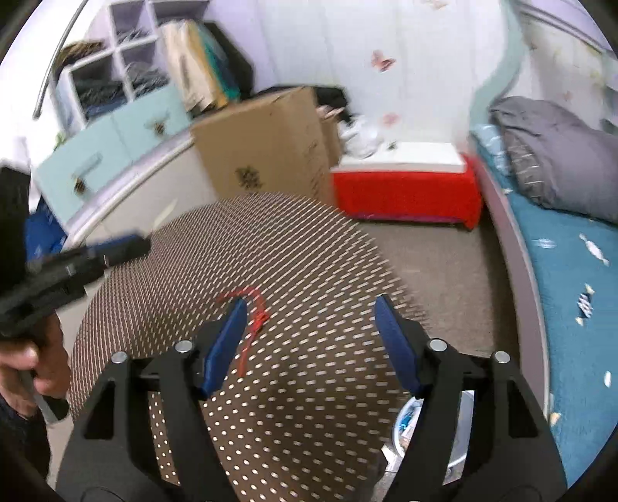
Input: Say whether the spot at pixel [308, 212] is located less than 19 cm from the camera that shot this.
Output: No
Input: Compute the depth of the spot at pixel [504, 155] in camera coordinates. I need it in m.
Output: 0.778 m
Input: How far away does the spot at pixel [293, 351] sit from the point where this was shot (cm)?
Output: 20.5 cm
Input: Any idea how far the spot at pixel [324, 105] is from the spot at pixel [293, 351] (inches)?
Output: 45.2 in
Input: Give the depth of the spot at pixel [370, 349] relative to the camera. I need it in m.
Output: 0.189 m
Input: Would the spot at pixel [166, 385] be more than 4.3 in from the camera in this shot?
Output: No
